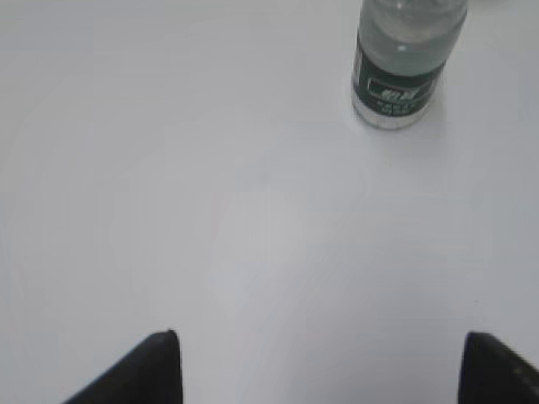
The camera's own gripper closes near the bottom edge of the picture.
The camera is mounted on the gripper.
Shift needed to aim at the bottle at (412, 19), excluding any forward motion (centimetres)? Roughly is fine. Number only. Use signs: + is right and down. +5, -7
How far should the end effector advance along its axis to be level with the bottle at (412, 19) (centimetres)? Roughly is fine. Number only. 22
